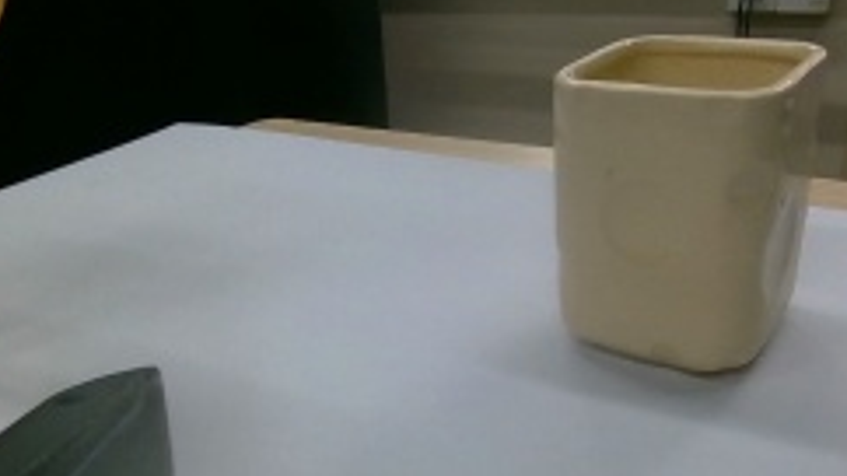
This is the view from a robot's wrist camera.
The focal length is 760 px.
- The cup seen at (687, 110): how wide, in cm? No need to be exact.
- 9 centimeters
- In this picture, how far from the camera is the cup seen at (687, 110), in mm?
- 239 millimeters
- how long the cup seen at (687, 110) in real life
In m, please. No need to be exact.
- 0.13 meters
